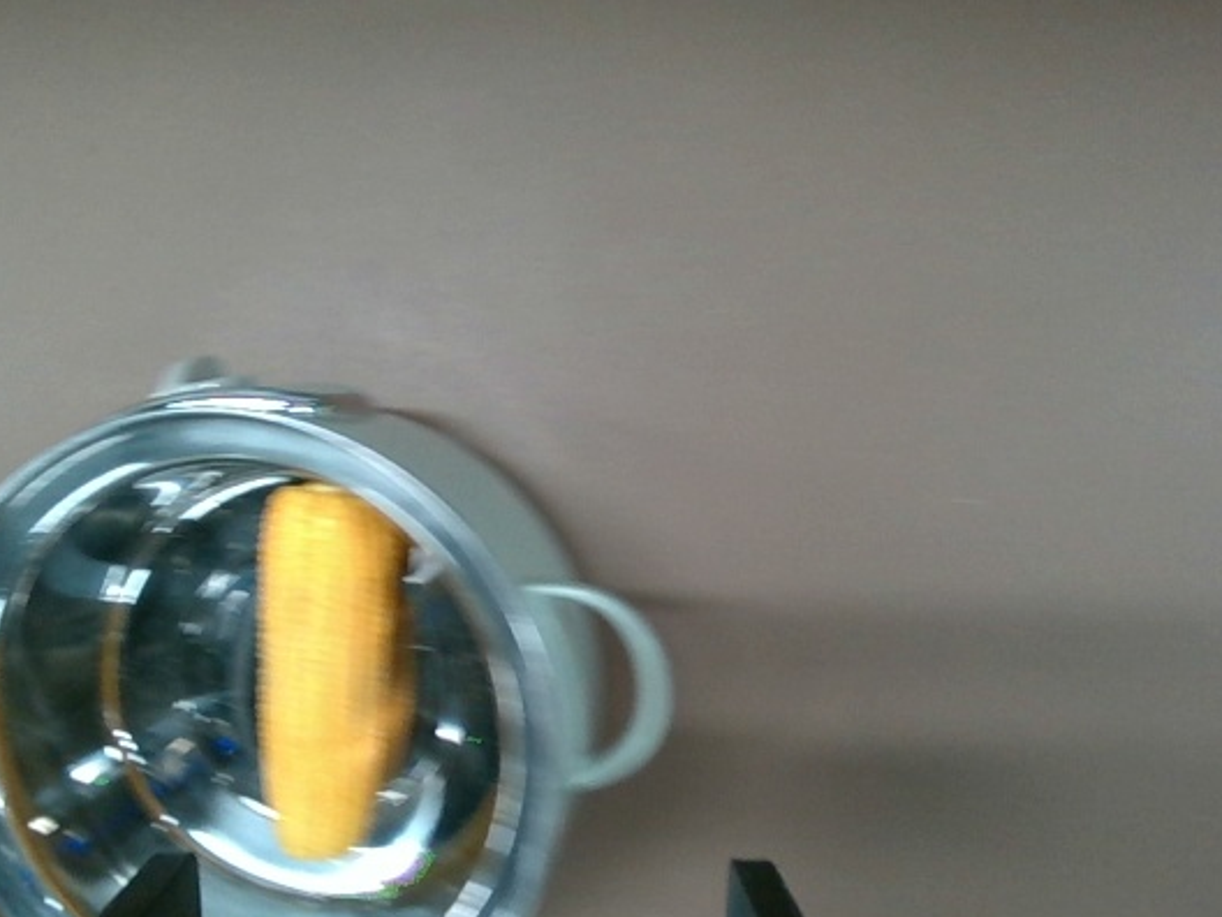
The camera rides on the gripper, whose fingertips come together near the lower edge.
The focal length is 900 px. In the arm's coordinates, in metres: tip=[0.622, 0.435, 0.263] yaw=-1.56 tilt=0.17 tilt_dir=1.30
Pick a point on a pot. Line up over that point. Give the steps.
Pot: pixel (505, 758)
Where the gripper would land: (559, 711)
Error right in the picture ~ -0.018 m
Error up in the picture ~ -0.016 m
Picture right, in the arm's axes = (cos(yaw), sin(yaw)) = (cos(-1.56), sin(-1.56)) = (0.011, -1.000)
Picture up, in the arm's axes = (-sin(yaw), cos(yaw)) = (1.000, 0.011)
Move = error right * picture right + error up * picture up = -0.018 * (0.011, -1.000) + (-0.016) * (1.000, 0.011) = (-0.016, 0.018) m
Target = tip + move = (0.622, 0.435) + (-0.016, 0.018) = (0.606, 0.453) m
Length of the move = sqrt((-0.016)**2 + 0.018**2) = 0.024 m
Already lined up (within 0.02 m)? 0.024 >= 0.02, so no
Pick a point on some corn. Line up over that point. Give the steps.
Corn: pixel (339, 670)
Where the gripper would land: (559, 711)
Error right in the picture ~ -0.094 m
Error up in the picture ~ 0.002 m
Picture right, in the arm's axes = (cos(yaw), sin(yaw)) = (cos(-1.56), sin(-1.56)) = (0.011, -1.000)
Picture up, in the arm's axes = (-sin(yaw), cos(yaw)) = (1.000, 0.011)
Move = error right * picture right + error up * picture up = -0.094 * (0.011, -1.000) + 0.002 * (1.000, 0.011) = (0.001, 0.094) m
Target = tip + move = (0.622, 0.435) + (0.001, 0.094) = (0.623, 0.529) m
Length of the move = sqrt(0.001**2 + 0.094**2) = 0.094 m
Already lined up (within 0.02 m)? 0.094 >= 0.02, so no
